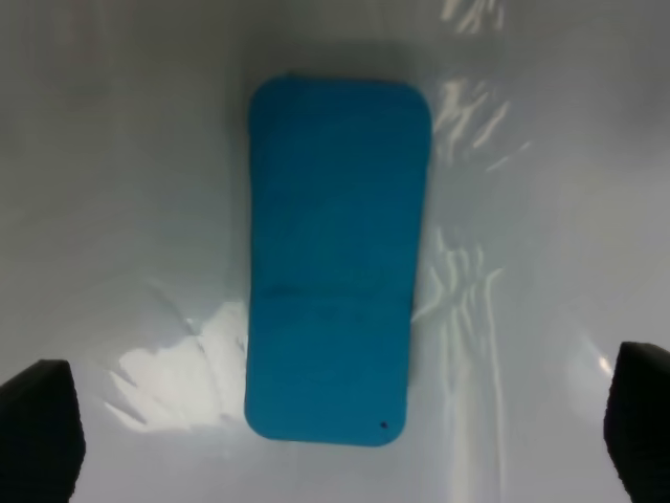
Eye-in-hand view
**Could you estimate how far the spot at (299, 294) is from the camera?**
Around 20.3 centimetres.

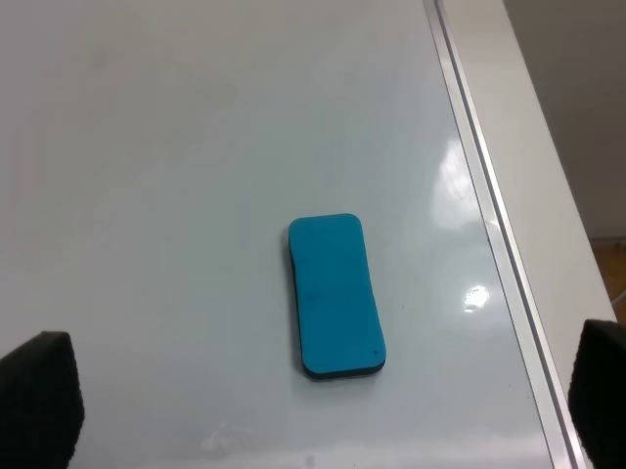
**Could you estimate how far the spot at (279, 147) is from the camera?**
Around 52.3 centimetres.

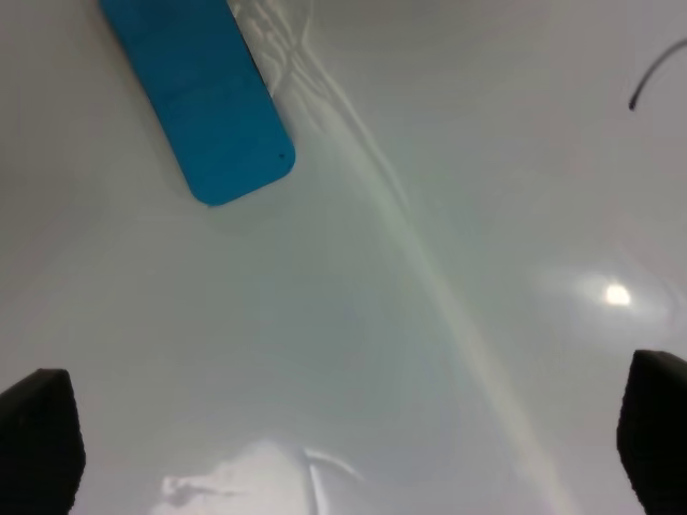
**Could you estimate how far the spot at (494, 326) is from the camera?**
Around 35.2 centimetres.

